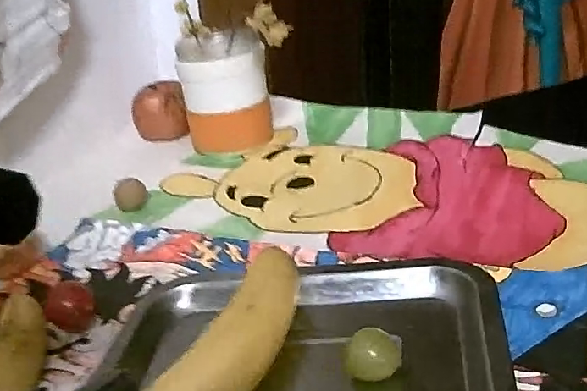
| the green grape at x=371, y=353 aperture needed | 28 mm |
